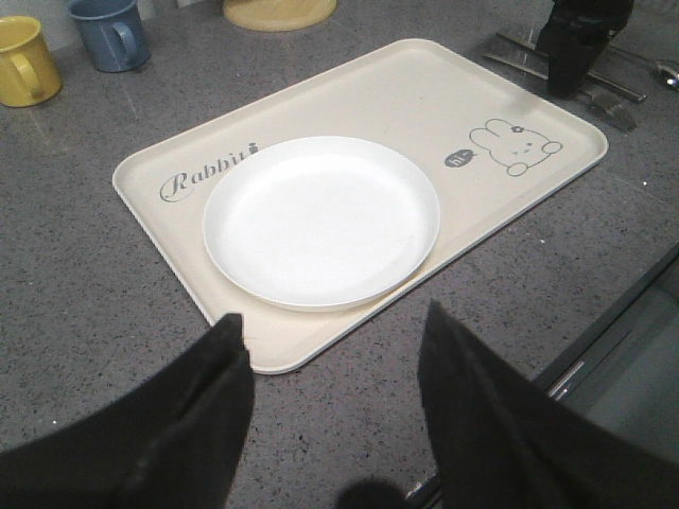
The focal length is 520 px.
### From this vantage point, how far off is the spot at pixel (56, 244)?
About 417 mm

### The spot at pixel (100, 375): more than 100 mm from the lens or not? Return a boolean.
True

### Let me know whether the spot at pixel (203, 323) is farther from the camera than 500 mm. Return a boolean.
False

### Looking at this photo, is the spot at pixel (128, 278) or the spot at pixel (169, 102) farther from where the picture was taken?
The spot at pixel (169, 102)

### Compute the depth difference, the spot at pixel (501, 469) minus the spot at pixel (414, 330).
About -271 mm

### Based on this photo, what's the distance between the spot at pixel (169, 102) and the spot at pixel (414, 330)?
About 364 mm

